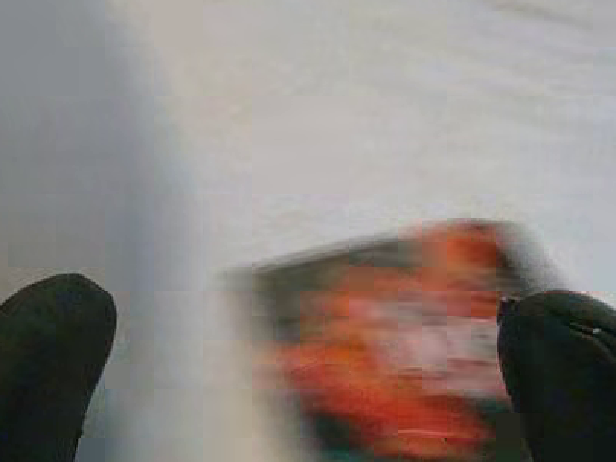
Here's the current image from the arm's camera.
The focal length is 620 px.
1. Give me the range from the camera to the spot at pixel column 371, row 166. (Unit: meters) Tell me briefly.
Maybe 0.43 m.
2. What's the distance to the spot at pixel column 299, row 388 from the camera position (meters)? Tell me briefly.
Depth: 0.29 m.
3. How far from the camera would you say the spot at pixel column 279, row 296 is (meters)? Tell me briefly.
Somewhere near 0.33 m.
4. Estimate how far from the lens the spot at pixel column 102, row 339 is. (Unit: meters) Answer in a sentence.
It's roughly 0.09 m from the lens.
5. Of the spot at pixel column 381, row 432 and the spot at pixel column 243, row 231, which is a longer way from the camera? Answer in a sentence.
The spot at pixel column 243, row 231 is further.
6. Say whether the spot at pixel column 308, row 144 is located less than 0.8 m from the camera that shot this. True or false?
true
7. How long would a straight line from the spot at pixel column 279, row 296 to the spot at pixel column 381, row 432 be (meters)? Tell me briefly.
Roughly 0.09 m in a straight line.
